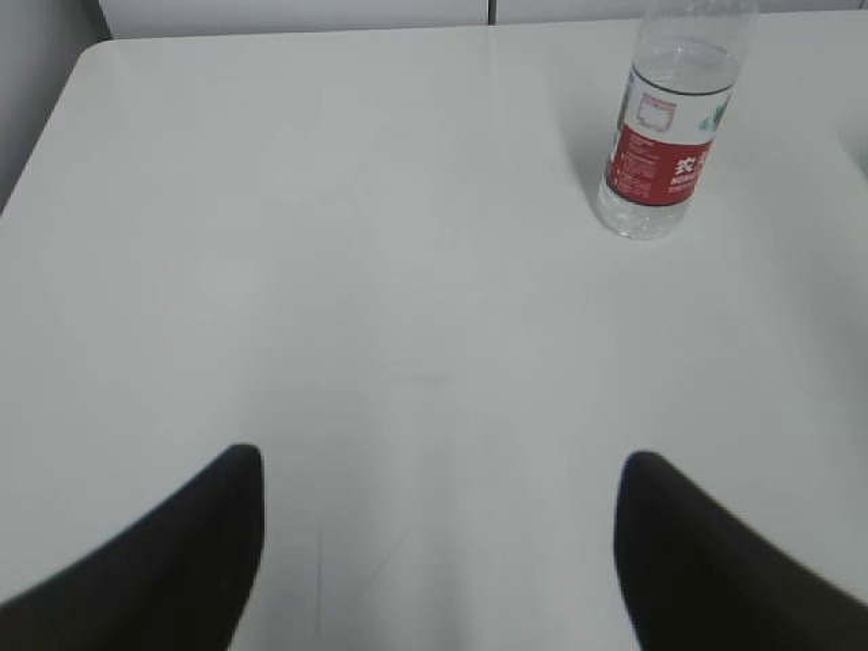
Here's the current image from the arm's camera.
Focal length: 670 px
[request] Tell me how far the end effector's fingertips are from the bottle at (692,44). No need to be exact.
[reply] 34 centimeters.
